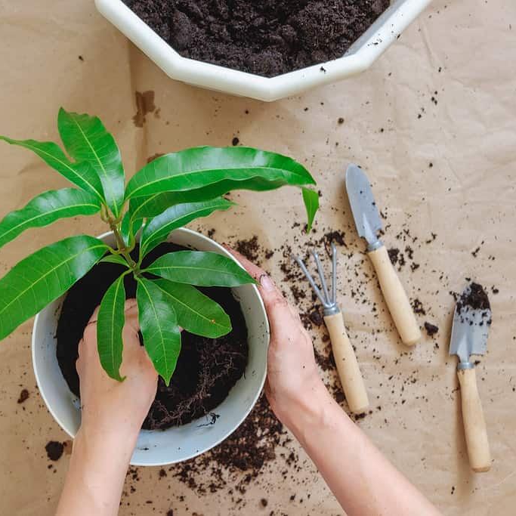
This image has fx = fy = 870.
How far away from the viewer does the garden trowel at x=465, y=347 sit (inches)? Digits only.
38.7

Checking: how far is the mango plant at x=134, y=232 from my camera right now (inches)? Digits only.
28.7

Compute the norm of the vector from the garden trowel at x=465, y=347 to the small white pot at x=177, y=435. (in inches) Digits only.
13.8

